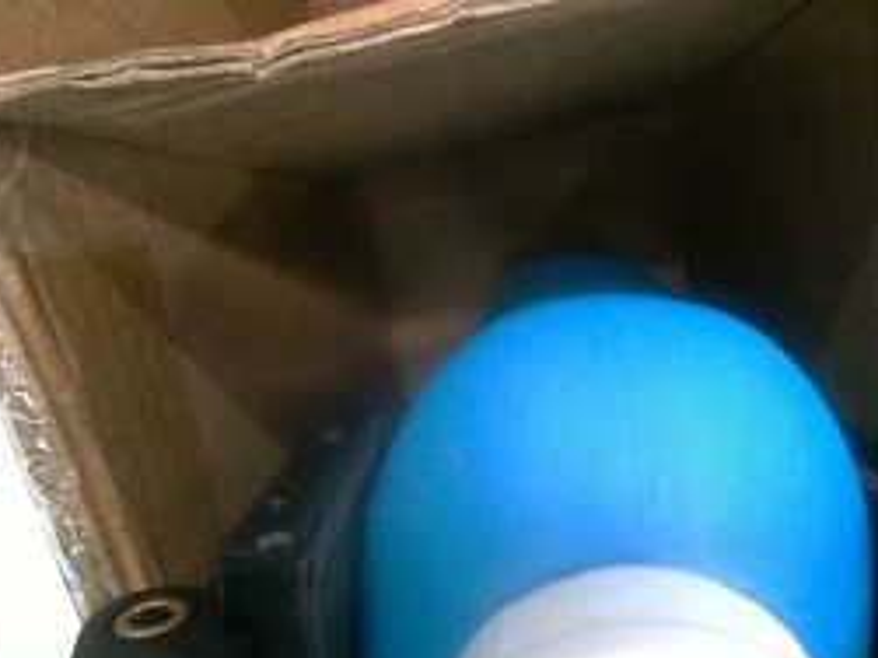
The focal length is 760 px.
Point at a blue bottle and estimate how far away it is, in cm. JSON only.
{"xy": [617, 568], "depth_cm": 6.5}
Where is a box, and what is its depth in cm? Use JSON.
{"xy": [253, 180], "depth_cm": 13.6}
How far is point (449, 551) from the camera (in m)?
0.071
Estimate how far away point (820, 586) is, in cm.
7.1
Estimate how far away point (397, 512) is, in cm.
7.7
